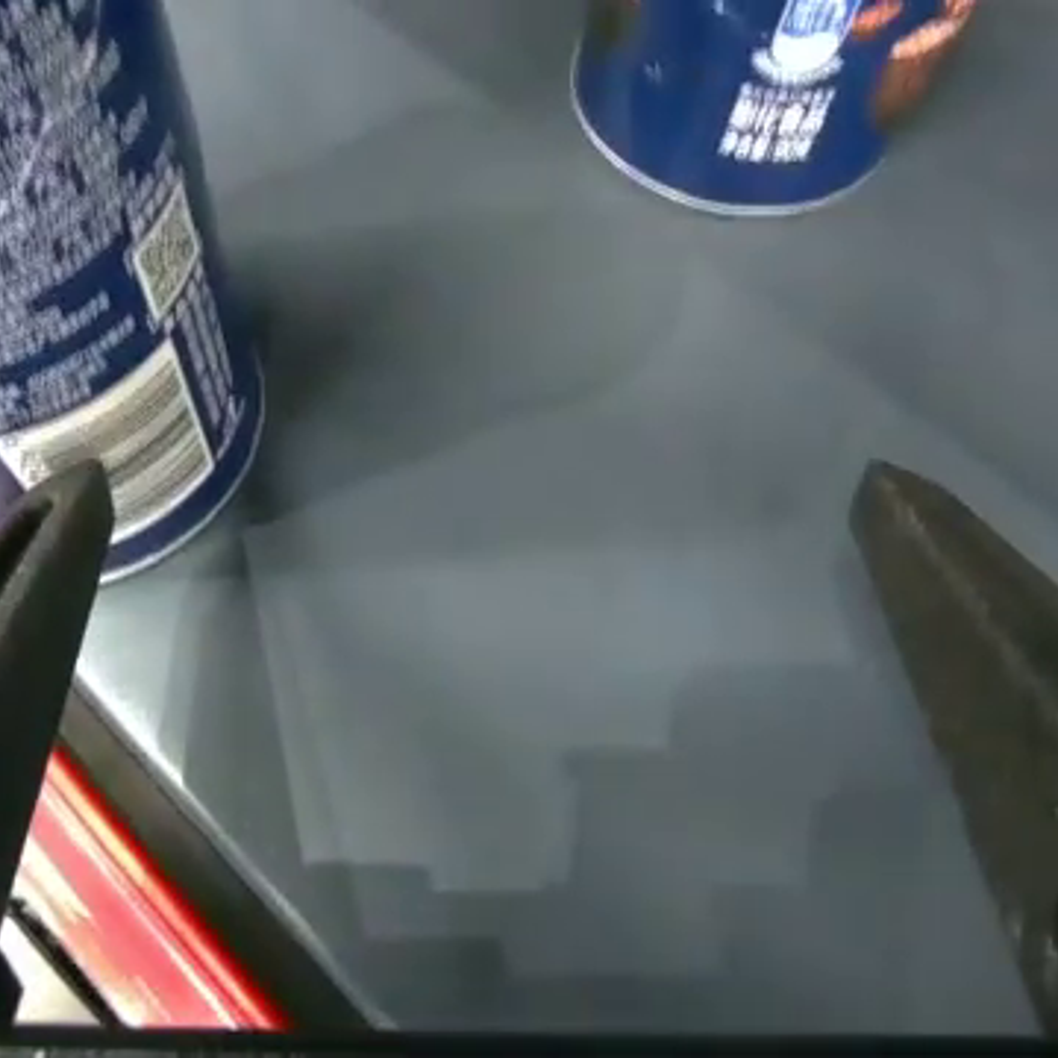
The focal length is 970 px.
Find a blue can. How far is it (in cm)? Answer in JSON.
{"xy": [742, 92], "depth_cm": 16.5}
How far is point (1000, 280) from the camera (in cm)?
19.0
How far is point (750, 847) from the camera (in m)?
0.144
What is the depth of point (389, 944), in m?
0.135
